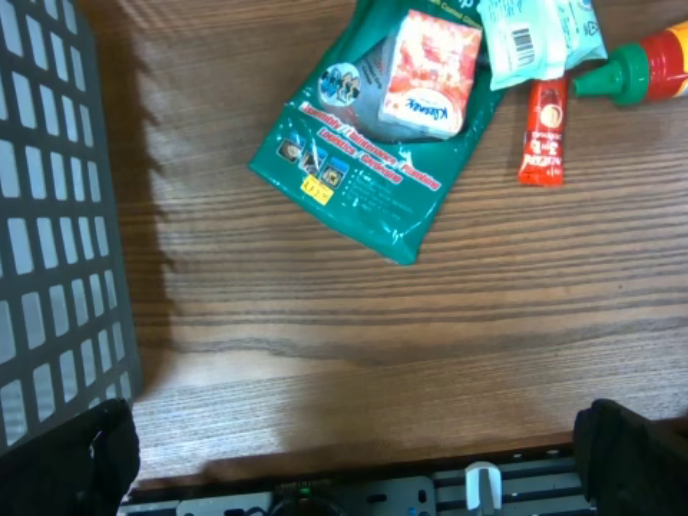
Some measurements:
Estimate the distance from the camera to the point at (x=369, y=483).
(A) 0.195m
(B) 0.108m
(C) 0.352m
(D) 0.060m
C
Estimate the distance from the camera to the point at (x=7, y=36).
(A) 0.230m
(B) 0.448m
A
Estimate the distance from the camera to the point at (x=159, y=66).
(A) 1.012m
(B) 0.352m
(C) 1.715m
(D) 0.597m
B
Estimate the distance from the camera to the point at (x=79, y=443).
(A) 0.136m
(B) 0.079m
B
